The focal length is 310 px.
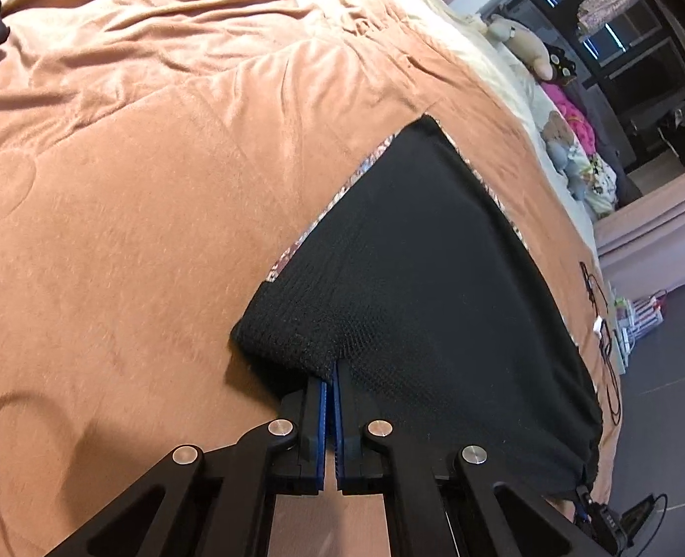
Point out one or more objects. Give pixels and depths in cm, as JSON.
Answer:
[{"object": "brown blanket", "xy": [124, 180], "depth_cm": 12.7}]

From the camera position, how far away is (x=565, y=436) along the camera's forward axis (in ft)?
0.782

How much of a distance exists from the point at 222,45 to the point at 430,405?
0.335m

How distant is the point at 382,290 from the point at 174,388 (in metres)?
0.121

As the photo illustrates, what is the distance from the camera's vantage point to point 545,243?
1.378 ft

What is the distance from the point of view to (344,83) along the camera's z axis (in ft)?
0.867

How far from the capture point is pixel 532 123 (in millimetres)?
651

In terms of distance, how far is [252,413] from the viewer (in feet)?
0.410

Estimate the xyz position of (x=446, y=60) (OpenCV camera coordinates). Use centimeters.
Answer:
(23.7, -48.1, 52.5)

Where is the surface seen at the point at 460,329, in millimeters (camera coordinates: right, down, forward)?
(86, 36, 209)

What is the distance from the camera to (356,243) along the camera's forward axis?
18.0cm

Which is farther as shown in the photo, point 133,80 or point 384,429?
point 133,80

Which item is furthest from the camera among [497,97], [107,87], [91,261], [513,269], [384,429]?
[497,97]

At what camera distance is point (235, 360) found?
0.131 m

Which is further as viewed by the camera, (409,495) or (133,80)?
(133,80)

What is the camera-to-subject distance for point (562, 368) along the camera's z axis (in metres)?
0.282

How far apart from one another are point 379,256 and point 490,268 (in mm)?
136

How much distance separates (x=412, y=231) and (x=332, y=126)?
11.1 centimetres
